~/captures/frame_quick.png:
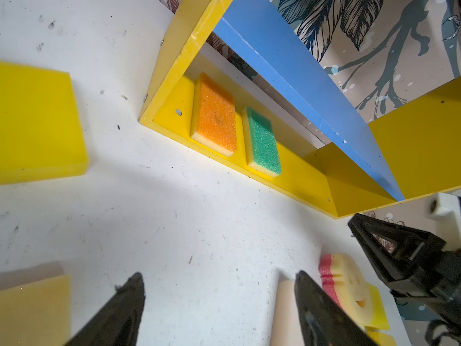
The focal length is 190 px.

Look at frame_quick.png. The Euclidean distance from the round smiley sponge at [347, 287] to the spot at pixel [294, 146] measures 293 mm.
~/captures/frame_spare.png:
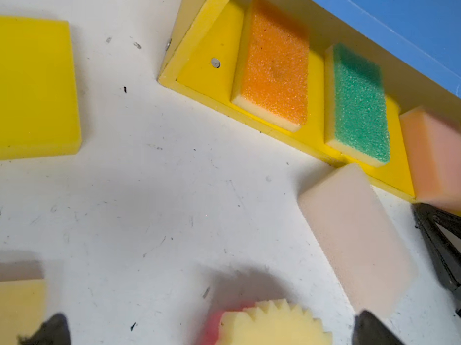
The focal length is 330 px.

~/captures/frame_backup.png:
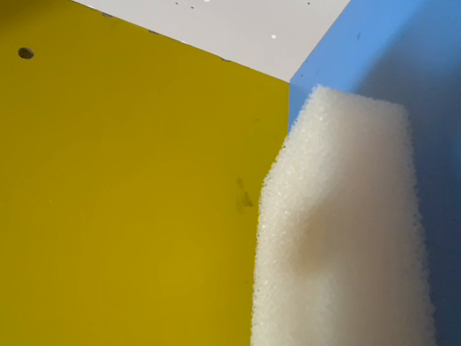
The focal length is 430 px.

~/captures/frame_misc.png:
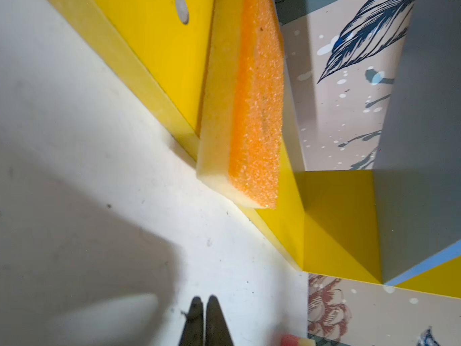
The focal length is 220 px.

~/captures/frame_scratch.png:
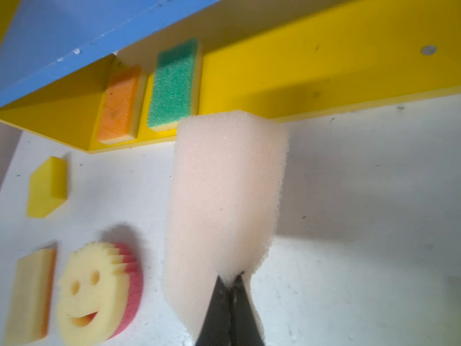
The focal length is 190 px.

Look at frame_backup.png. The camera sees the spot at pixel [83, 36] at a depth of 210 mm.
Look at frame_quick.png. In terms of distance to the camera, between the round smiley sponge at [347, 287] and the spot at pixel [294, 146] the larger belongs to the spot at pixel [294, 146].
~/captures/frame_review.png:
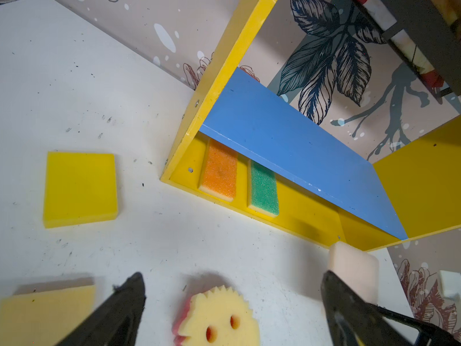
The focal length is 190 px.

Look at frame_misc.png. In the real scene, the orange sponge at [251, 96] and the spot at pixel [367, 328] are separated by 770 mm, point to point.
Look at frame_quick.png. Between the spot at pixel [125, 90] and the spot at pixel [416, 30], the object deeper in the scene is the spot at pixel [416, 30].
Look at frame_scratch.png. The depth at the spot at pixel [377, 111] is 178 mm.
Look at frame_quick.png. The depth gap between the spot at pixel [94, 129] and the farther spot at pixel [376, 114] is 493 mm.
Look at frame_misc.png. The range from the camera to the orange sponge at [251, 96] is 98 mm.
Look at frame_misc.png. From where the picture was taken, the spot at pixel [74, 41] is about 59 mm away.
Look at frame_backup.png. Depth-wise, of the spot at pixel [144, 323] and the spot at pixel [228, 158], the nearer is the spot at pixel [144, 323].
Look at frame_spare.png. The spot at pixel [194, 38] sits 219 mm from the camera.
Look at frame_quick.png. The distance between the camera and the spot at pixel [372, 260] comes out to 282 mm.
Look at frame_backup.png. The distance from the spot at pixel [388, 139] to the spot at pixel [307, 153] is 26 mm.
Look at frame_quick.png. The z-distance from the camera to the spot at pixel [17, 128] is 127 mm.
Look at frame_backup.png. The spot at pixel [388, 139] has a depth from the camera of 116 mm.
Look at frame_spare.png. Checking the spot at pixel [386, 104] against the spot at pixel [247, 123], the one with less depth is the spot at pixel [247, 123].
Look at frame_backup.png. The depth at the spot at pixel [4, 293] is 161 mm.
